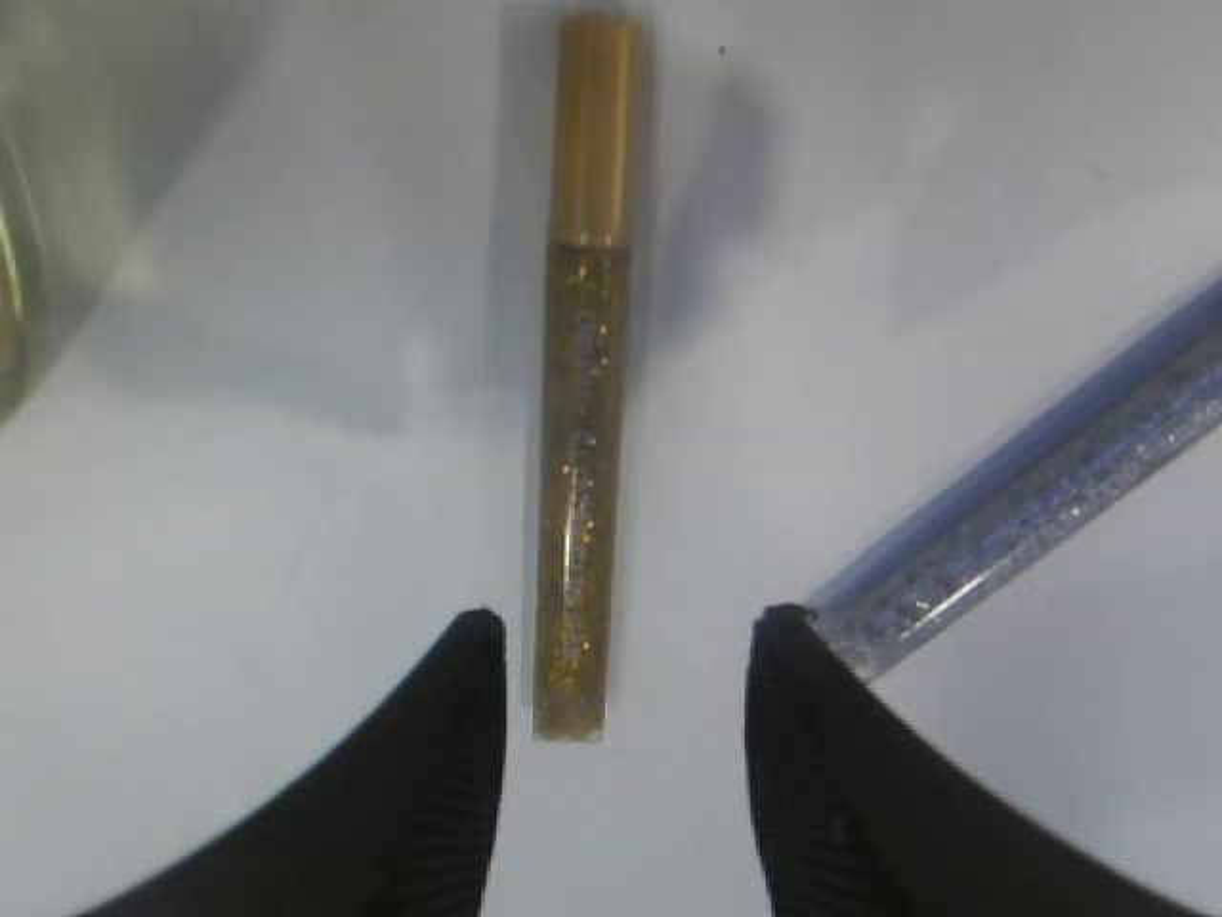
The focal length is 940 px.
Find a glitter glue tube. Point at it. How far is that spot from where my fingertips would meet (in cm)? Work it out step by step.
Where the fingertips would meet: at (629, 675), depth ≈ 12.0 cm
Glitter glue tube: at (600, 46), depth ≈ 13.6 cm
Forward = object depth - fingertip depth = 13.6 - 12.0 = 1.6 cm
Right of the fingertips ≈ -0.4 cm
Down from the fingertips ≈ -8.7 cm
Distance = √(forward² + right² + down²) = √(1.6² + (-0.4)² + (-8.7)²) = 8.9 cm
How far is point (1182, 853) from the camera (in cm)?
21.9
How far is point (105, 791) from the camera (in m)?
0.19
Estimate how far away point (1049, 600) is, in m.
0.19
